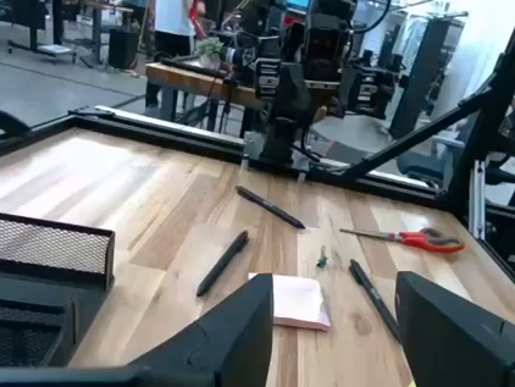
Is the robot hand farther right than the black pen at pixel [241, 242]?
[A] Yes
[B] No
[A] Yes

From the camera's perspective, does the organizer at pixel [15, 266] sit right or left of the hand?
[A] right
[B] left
[B] left

